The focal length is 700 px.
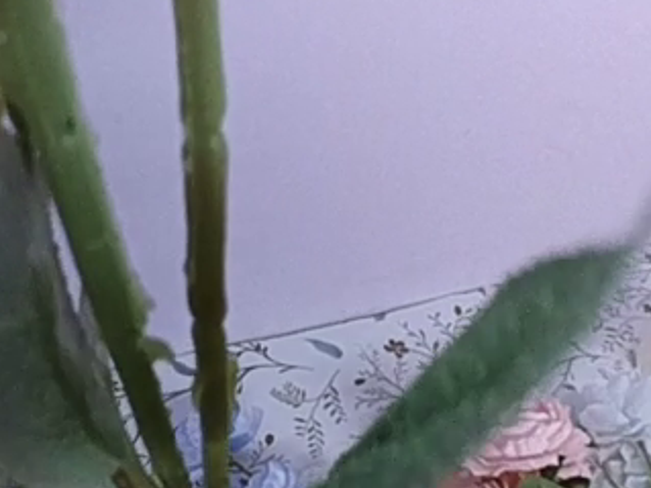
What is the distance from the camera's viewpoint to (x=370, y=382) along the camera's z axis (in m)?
0.50

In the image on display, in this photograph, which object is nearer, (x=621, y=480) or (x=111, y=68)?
(x=111, y=68)

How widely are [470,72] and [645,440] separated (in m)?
0.26

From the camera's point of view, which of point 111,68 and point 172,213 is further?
point 172,213

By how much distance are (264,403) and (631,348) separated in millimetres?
354

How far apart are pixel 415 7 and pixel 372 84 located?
0.05m

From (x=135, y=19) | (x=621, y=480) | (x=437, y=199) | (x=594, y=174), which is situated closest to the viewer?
(x=135, y=19)

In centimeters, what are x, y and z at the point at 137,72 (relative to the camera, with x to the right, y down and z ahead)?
(-9.0, -8.3, 32.1)

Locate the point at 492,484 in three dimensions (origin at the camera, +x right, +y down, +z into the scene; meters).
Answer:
(0.098, 0.136, 0.375)

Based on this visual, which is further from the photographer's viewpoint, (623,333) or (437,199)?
(623,333)

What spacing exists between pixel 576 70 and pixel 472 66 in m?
0.10

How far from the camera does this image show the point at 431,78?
41.7 cm

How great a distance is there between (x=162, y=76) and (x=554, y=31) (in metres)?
0.27

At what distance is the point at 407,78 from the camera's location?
0.41m

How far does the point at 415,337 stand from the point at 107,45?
1.125 feet

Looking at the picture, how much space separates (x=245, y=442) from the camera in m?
0.44

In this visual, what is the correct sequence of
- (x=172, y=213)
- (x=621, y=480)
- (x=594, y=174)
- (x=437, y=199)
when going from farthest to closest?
(x=594, y=174), (x=437, y=199), (x=621, y=480), (x=172, y=213)

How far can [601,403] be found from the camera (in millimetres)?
421

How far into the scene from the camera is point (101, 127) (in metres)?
0.33

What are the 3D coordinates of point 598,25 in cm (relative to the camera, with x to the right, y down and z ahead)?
(19.8, -15.3, 45.6)

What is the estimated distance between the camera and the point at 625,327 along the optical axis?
0.62 metres

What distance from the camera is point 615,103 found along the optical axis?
52.9 cm

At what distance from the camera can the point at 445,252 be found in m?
0.55
